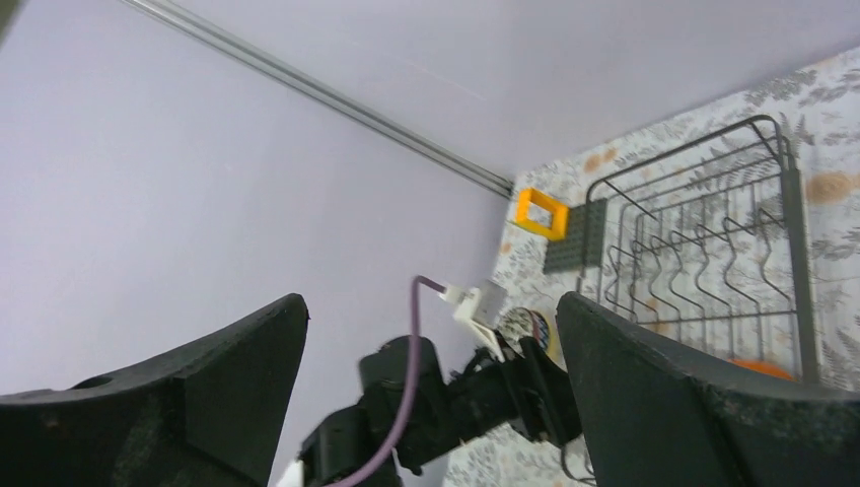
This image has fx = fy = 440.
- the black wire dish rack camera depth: 58.9 centimetres
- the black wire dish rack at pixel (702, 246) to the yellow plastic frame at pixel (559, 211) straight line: 28.0 centimetres
